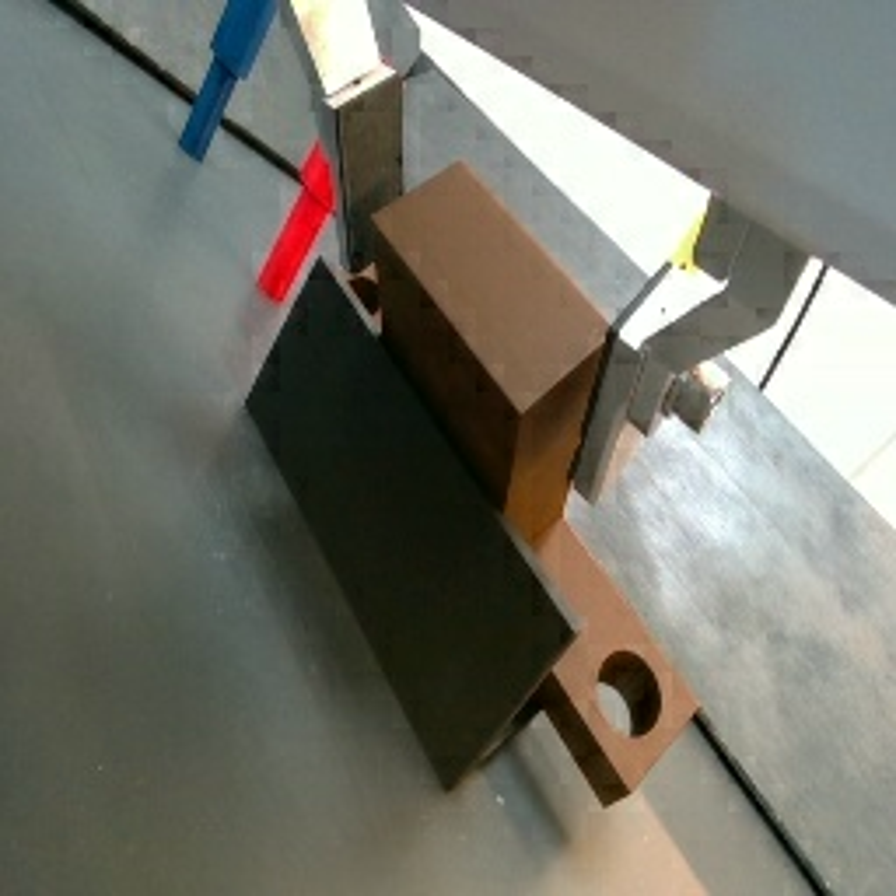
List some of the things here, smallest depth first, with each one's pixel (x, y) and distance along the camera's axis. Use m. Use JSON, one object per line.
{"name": "brown block with hole", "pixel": [502, 344], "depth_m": 0.126}
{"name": "black rectangular plate", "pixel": [460, 617], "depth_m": 0.146}
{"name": "brown block with hole", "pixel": [614, 649], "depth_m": 0.168}
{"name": "red plastic peg", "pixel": [299, 232], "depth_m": 0.263}

